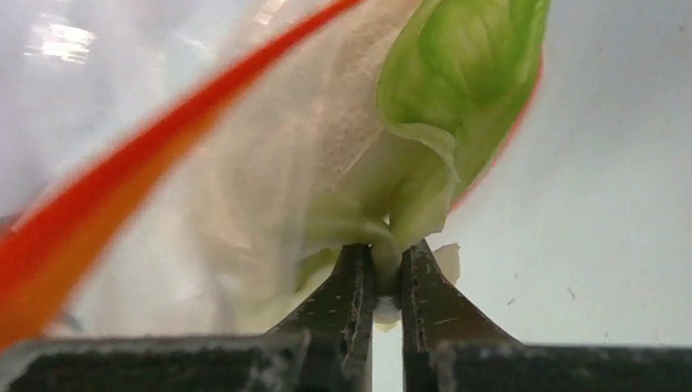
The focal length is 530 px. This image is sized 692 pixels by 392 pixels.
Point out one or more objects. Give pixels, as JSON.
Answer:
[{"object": "zipper", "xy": [176, 148]}, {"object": "zip-top bag", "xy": [115, 1]}]

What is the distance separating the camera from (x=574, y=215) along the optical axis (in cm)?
33.1

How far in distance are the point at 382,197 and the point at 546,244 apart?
0.774ft

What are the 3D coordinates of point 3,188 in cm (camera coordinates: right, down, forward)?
(-39.4, -0.9, 64.0)

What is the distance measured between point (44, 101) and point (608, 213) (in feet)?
1.968

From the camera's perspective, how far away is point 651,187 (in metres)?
0.316

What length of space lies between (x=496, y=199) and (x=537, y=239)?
0.042 m

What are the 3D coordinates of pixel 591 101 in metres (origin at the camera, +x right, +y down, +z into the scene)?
(0.177, -0.068, 0.361)

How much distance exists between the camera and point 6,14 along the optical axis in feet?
1.861

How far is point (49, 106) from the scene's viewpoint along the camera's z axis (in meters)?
0.622

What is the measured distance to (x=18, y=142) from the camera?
2.064 feet

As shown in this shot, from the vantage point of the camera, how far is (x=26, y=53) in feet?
1.949

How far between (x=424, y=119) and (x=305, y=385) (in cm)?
9.5

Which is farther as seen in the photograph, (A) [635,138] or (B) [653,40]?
(B) [653,40]

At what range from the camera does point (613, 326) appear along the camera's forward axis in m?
0.292

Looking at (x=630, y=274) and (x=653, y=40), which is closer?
(x=630, y=274)

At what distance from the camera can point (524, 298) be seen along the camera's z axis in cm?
32.2
